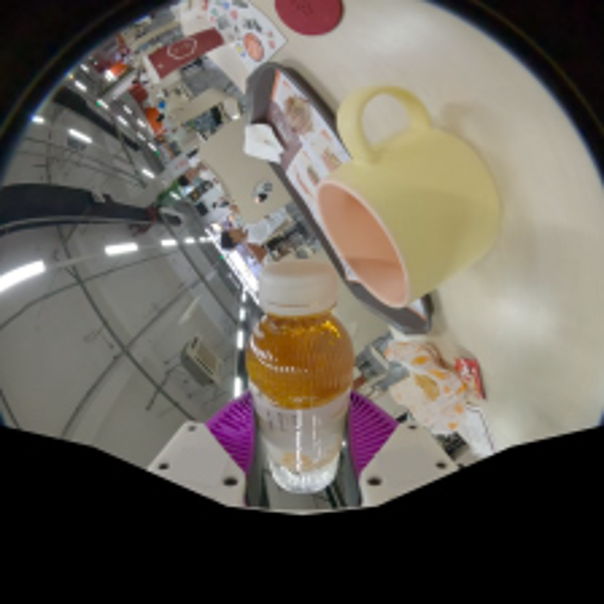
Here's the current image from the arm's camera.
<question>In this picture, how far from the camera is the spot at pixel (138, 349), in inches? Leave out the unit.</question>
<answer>141.4</answer>
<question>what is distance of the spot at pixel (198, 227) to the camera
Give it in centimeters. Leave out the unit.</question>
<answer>702.2</answer>
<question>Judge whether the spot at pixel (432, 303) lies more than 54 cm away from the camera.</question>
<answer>Nope</answer>
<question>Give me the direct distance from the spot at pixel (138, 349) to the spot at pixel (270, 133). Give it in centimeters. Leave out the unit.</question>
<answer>462.5</answer>
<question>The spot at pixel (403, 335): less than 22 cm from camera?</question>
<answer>Nope</answer>
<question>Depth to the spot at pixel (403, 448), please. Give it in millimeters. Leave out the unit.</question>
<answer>77</answer>
